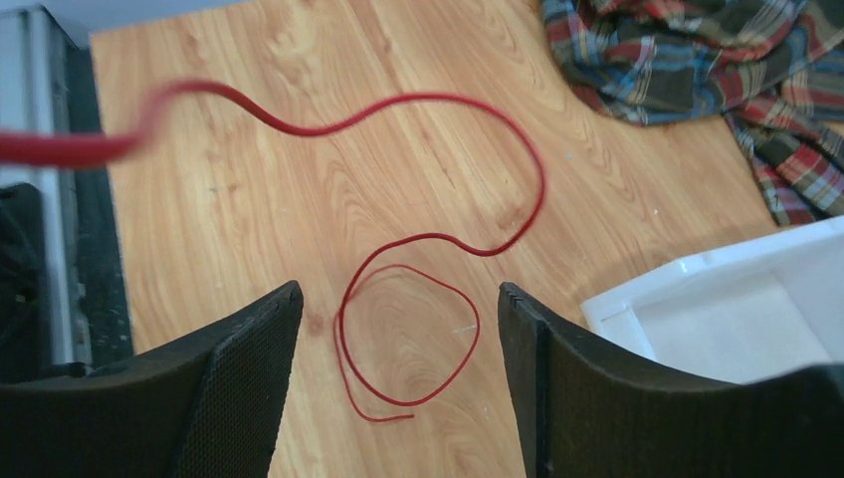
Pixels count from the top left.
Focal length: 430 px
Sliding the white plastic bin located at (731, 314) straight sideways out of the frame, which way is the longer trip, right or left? left
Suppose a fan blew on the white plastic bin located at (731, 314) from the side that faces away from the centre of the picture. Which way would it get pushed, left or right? left
